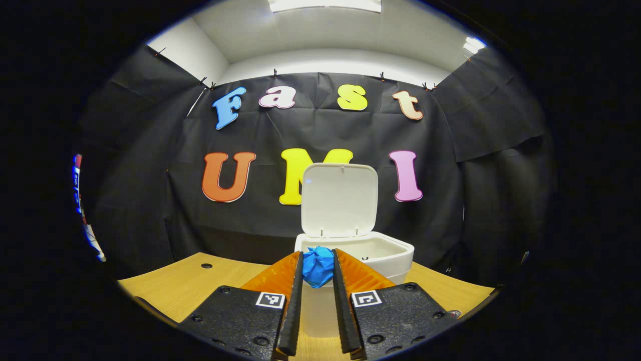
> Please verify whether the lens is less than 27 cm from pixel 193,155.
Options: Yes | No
No
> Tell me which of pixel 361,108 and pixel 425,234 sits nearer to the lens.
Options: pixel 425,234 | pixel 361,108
pixel 425,234
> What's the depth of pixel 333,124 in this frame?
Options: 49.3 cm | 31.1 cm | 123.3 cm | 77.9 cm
77.9 cm
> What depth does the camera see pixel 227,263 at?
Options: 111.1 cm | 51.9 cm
51.9 cm
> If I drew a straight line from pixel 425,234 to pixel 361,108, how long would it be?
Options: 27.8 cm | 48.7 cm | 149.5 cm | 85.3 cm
85.3 cm
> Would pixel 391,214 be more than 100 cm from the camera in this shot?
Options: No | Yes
No
